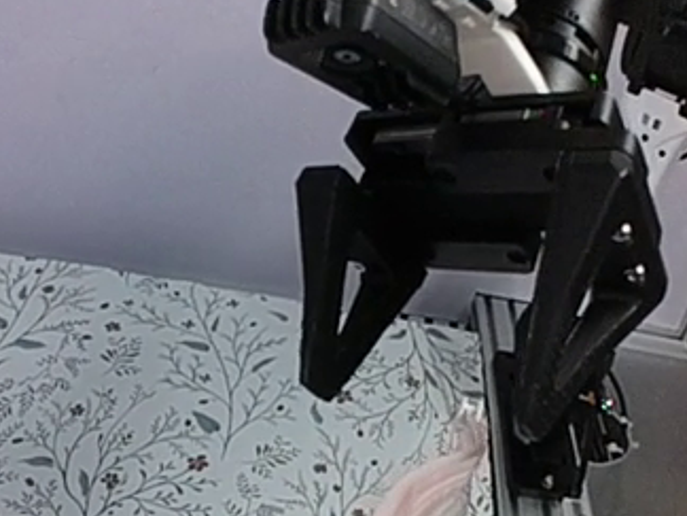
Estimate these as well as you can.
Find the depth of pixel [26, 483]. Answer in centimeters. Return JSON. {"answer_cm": 53.2}
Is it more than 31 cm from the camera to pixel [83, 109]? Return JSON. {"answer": true}
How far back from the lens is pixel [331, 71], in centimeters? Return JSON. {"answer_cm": 20.1}
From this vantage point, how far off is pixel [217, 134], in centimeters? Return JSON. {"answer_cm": 78.6}
